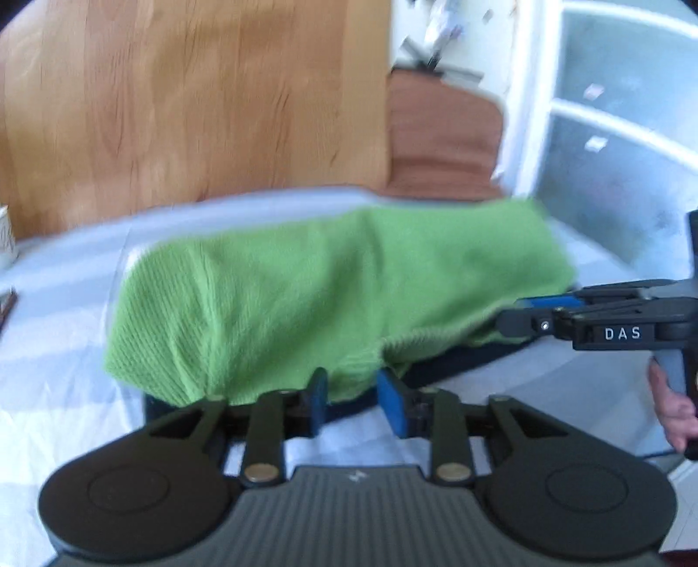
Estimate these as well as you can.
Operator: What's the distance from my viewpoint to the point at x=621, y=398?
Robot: 7.9 inches.
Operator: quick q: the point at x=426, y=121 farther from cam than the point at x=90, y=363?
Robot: Yep.
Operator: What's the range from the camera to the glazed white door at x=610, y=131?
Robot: 17.3 inches.
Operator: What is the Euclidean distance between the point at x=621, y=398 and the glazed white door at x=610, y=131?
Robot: 22.4 inches.
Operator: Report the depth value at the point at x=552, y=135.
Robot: 22.2 inches.
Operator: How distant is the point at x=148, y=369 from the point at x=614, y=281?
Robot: 20.9 inches.
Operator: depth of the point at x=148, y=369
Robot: 5.5 inches.
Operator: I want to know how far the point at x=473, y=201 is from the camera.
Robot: 21.5 inches.
